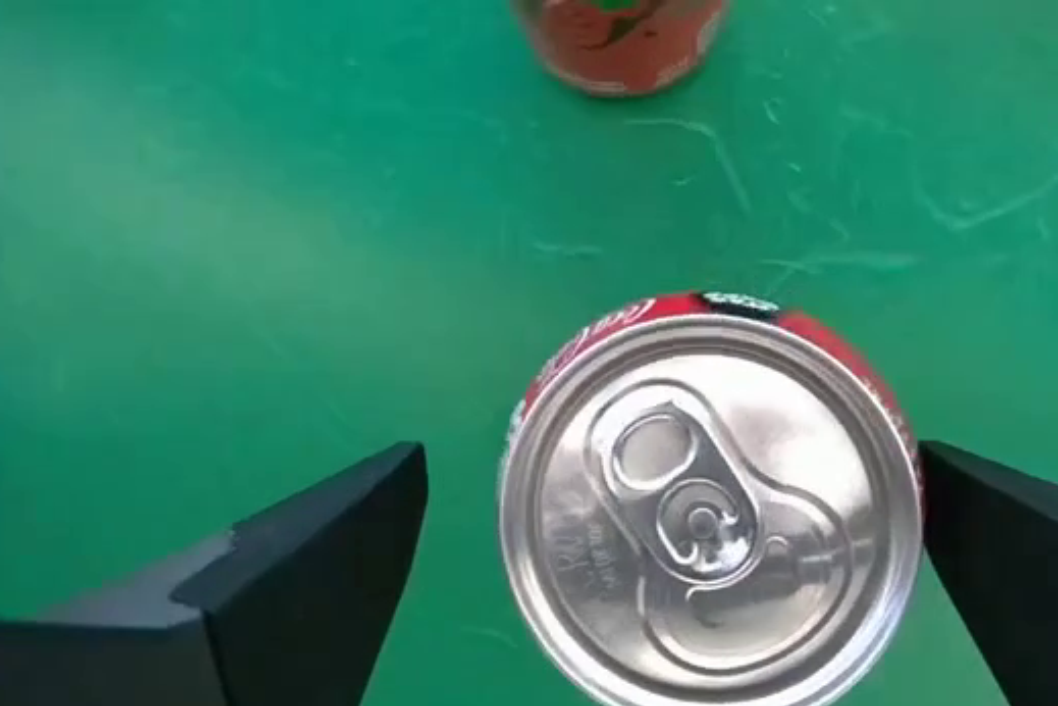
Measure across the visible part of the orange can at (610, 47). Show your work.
Actual span ≈ 5.1 cm
Edge pixels: (535, 47), (706, 47)
Span in pixels = 706 − 535 = 171 px
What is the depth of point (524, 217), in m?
0.22
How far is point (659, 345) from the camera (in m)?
0.09
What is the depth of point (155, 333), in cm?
23.5
